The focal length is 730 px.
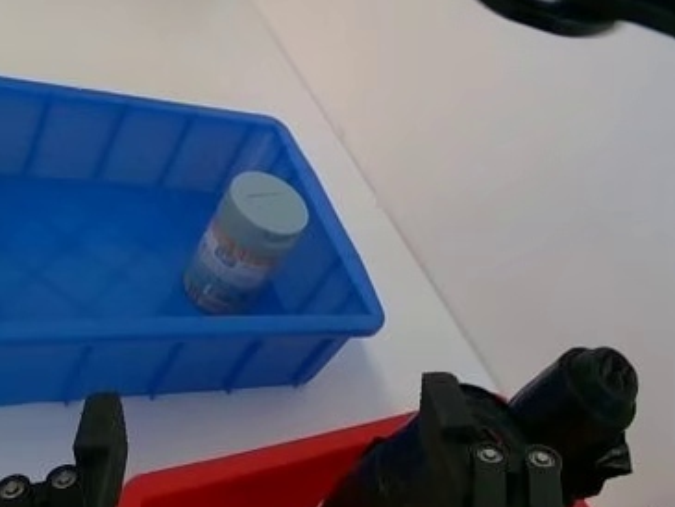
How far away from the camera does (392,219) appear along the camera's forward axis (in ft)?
2.003

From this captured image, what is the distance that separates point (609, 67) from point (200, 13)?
39.2cm

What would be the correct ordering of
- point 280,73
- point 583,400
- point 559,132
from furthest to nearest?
point 280,73 → point 559,132 → point 583,400

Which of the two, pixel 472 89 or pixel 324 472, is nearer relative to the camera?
pixel 324 472

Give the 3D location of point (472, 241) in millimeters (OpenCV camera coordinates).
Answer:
(98, -10, 552)

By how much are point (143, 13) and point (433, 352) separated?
0.391 m

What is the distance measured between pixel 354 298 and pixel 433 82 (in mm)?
223

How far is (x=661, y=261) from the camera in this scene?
1.473 ft

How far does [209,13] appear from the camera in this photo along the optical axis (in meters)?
0.693

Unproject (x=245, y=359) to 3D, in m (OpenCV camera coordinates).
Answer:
(-0.050, 0.056, 0.395)

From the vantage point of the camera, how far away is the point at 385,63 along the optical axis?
611mm

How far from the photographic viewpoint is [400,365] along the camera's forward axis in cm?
50.5

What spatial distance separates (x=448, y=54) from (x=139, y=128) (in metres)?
0.250

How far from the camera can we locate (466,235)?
1.825ft

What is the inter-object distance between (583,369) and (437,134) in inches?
11.38

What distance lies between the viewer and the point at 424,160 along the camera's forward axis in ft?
1.918

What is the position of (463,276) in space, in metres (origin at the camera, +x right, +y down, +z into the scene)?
(0.092, 0.016, 0.559)

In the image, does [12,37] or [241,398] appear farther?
[12,37]

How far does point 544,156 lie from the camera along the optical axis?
502mm

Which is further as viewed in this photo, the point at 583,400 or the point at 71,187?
the point at 71,187

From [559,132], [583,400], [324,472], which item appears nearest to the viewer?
[583,400]

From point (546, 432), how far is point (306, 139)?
36.9 cm

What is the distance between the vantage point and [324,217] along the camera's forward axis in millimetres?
453
